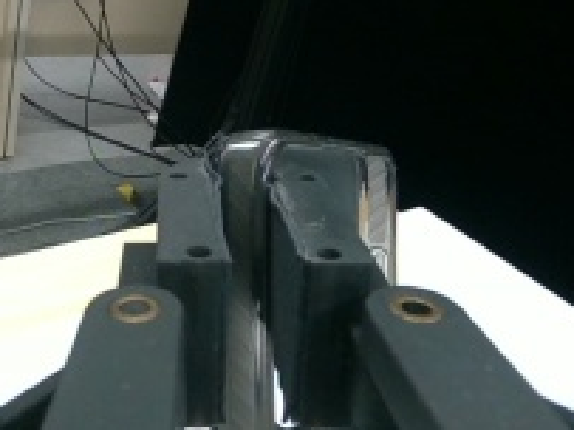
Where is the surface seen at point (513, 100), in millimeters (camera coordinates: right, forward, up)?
(415, 1212, 216)

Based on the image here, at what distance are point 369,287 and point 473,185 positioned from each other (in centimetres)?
126.0

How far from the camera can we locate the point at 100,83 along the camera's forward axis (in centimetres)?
230.0

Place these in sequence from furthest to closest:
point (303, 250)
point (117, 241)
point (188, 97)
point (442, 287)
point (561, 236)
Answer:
point (188, 97) → point (561, 236) → point (442, 287) → point (117, 241) → point (303, 250)

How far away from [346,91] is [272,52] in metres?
0.208

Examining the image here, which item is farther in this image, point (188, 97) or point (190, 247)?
point (188, 97)

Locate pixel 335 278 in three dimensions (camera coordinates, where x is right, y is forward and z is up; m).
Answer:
(0.006, 0.082, -0.008)

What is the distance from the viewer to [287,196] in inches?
3.86

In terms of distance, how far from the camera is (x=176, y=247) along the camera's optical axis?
8.3cm

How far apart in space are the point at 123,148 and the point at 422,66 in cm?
109.1

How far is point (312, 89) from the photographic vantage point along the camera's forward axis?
1.515 m

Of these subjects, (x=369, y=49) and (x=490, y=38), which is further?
(x=369, y=49)

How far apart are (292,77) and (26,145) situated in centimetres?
90.2

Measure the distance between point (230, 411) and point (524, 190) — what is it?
3.994 ft

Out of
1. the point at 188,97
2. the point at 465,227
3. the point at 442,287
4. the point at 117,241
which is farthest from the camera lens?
the point at 188,97

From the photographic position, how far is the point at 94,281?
18.89 inches

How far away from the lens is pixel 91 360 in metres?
0.062

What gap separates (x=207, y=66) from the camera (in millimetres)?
1578

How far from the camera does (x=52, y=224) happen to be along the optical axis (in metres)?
1.572

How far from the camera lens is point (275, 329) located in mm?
94

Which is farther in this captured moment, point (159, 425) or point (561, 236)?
point (561, 236)

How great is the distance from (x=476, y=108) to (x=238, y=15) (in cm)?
61.3

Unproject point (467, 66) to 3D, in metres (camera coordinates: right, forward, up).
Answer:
(0.348, 1.254, 0.293)
